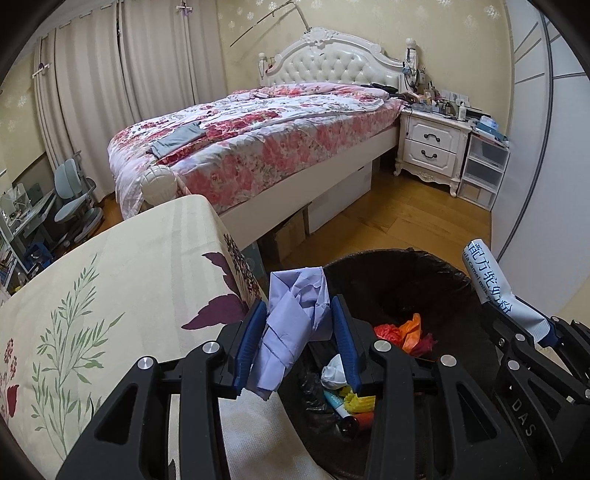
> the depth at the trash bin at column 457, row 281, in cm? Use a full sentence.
Relative to the camera, the trash bin at column 457, row 281 sits at a depth of 23.7 cm.
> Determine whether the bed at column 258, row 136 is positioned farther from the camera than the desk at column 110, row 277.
Yes
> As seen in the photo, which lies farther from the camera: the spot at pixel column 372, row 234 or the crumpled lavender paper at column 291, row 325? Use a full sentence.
Given the spot at pixel column 372, row 234 and the crumpled lavender paper at column 291, row 325, the farther one from the lens is the spot at pixel column 372, row 234.
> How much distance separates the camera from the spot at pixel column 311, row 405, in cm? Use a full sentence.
Seen from the camera, the spot at pixel column 311, row 405 lies at a depth of 19.9 cm.
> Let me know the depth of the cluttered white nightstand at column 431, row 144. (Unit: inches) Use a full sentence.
From the viewpoint of this photo, the cluttered white nightstand at column 431, row 144 is 50.0 in away.
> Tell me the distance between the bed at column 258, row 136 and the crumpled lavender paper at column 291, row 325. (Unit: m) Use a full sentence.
A straight line from the bed at column 258, row 136 to the crumpled lavender paper at column 291, row 325 would be 0.661 m long.
